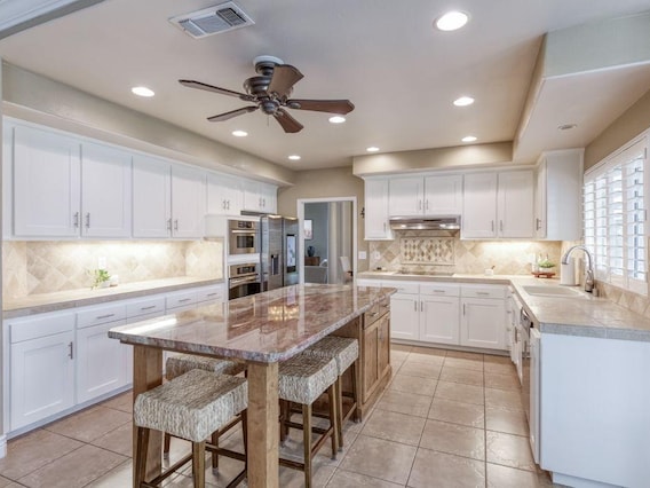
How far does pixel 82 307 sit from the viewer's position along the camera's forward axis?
2948mm

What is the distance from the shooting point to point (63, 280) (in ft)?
11.3

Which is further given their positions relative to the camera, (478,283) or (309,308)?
(478,283)

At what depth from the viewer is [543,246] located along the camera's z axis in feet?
15.2

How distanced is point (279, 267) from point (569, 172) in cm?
369

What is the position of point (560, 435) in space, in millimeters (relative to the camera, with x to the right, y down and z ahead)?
(1288, 1050, 2025)

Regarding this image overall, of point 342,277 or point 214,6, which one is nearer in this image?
point 214,6

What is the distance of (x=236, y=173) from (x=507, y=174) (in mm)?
3379

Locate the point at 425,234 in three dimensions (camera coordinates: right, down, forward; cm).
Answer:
(140, -14, 518)

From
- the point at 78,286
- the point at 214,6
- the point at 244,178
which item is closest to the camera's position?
the point at 214,6

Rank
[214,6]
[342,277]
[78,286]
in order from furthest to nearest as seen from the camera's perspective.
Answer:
1. [342,277]
2. [78,286]
3. [214,6]

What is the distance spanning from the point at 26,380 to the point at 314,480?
6.90ft

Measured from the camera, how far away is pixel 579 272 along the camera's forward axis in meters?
3.63

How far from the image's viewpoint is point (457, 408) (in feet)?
9.79

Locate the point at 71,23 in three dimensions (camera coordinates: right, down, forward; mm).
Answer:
(-1351, -1175, 1999)

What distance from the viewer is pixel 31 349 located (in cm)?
262

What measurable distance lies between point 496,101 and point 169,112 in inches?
110

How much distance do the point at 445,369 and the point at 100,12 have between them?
13.0 feet

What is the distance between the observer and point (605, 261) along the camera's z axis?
2.85 metres

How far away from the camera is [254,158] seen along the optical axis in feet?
16.2

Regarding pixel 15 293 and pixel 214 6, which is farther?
pixel 15 293

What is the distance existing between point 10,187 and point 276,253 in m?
3.15

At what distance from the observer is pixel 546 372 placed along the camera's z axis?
80.4 inches
